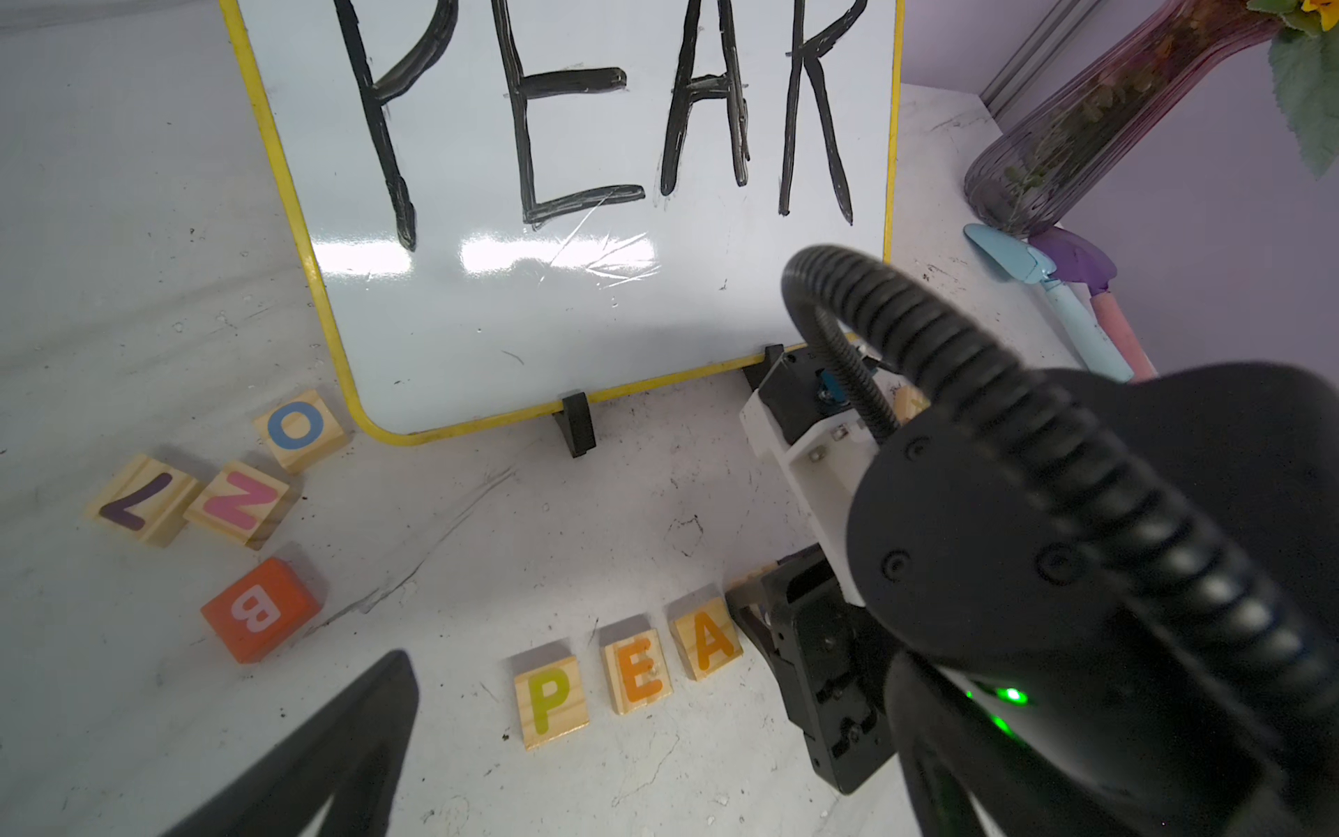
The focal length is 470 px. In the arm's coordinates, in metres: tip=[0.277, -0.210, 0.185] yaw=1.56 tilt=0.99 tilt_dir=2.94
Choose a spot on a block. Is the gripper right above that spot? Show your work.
Block: pixel (267, 605)
Where the gripper would land: (571, 681)
Gap right in the image: about -0.134 m
Gap up in the image: about 0.029 m
Image right, in the arm's axes = (cos(yaw), sin(yaw)) = (cos(1.56), sin(1.56)) = (0.011, 1.000)
Image up, in the arm's axes = (-sin(yaw), cos(yaw)) = (-1.000, 0.011)
Move = gap right * image right + gap up * image up = -0.134 * (0.011, 1.000) + 0.029 * (-1.000, 0.011) = (-0.030, -0.134) m
Goal = tip + move = (0.277, -0.210) + (-0.030, -0.134) = (0.247, -0.344) m
Distance to move = sqrt((-0.030)^2 + (-0.134)^2) = 0.137 m
Lined up (within 0.02 m)? 0.137 >= 0.02, so no
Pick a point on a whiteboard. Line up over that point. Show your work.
Whiteboard: pixel (616, 291)
Where the gripper would land: (571, 681)
Gap right in the image: about 0.004 m
Gap up in the image: about 0.182 m
Image right, in the arm's axes = (cos(yaw), sin(yaw)) = (cos(1.56), sin(1.56)) = (0.011, 1.000)
Image up, in the arm's axes = (-sin(yaw), cos(yaw)) = (-1.000, 0.011)
Move = gap right * image right + gap up * image up = 0.004 * (0.011, 1.000) + 0.182 * (-1.000, 0.011) = (-0.182, 0.006) m
Goal = tip + move = (0.277, -0.210) + (-0.182, 0.006) = (0.095, -0.204) m
Distance to move = sqrt((-0.182)^2 + 0.006^2) = 0.182 m
Lined up to begin with (within 0.02 m)? 0.182 >= 0.02, so no
